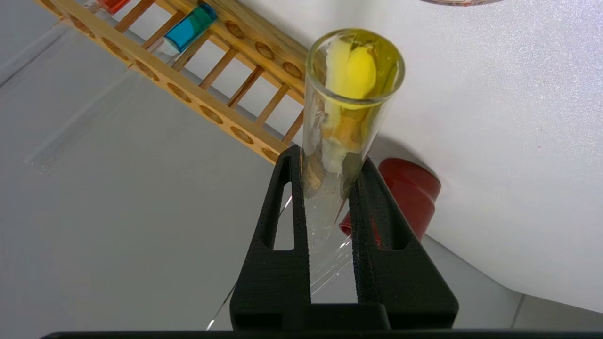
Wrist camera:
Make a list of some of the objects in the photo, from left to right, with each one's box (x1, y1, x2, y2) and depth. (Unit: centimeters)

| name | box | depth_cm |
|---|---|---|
| wooden test tube rack | [35, 0, 307, 163] | 25.5 |
| red plastic cup | [339, 158, 441, 241] | 29.9 |

